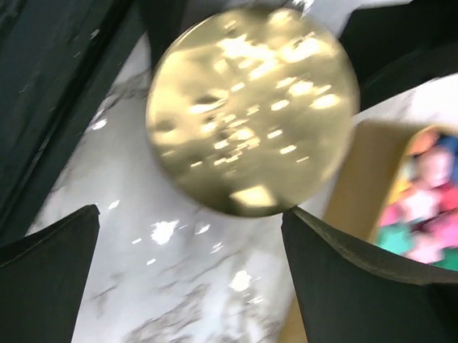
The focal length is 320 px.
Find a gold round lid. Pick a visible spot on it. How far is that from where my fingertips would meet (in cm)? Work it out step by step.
Where the fingertips would meet: at (188, 212), depth ≈ 14.9 cm
Gold round lid: at (252, 107), depth ≈ 11.9 cm
Ahead = object depth − fingertip depth = 11.9 − 14.9 = -3.0 cm
Right of the fingertips ≈ 2.5 cm
Down from the fingertips ≈ -4.3 cm
Total distance = √(ahead² + right² + down²) = √((-3.0)² + 2.5² + (-4.3)²) = 5.8 cm
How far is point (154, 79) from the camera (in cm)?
11.6
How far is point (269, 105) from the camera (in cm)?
12.0
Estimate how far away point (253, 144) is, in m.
0.122
